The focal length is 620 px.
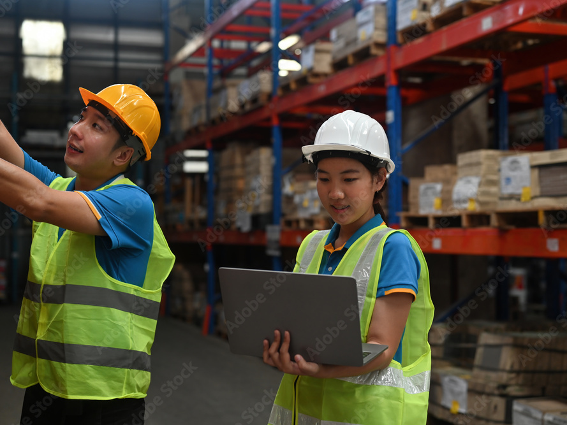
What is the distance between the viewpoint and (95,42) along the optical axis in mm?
17949

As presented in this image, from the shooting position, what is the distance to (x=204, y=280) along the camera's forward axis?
13.1 metres

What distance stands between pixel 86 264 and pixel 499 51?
5.29 metres

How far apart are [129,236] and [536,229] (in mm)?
3579

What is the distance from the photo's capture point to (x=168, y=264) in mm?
2322

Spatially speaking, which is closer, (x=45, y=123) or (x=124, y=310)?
(x=124, y=310)

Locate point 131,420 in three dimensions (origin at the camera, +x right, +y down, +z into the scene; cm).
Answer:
(-53, 73, 217)

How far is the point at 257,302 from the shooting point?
5.99 feet

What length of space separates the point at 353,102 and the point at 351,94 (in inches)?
18.7

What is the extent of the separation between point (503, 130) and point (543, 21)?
1.52m

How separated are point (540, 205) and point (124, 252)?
3.48 meters

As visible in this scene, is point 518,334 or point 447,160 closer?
point 518,334

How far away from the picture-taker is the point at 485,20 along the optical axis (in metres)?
4.98

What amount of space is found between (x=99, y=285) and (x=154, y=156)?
45.1 feet

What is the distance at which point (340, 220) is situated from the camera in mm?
2034

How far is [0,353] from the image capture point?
8768mm

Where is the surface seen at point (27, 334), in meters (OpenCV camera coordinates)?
(-0.92, 0.44, 2.24)

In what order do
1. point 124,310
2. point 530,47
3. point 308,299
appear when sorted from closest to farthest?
point 308,299, point 124,310, point 530,47

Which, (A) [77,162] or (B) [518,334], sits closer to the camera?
(A) [77,162]

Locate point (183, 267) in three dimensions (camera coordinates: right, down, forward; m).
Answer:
(-2.10, 1.17, 12.99)

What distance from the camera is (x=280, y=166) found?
8955 millimetres

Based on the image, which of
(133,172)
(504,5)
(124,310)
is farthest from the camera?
(133,172)

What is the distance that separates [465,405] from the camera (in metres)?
5.28
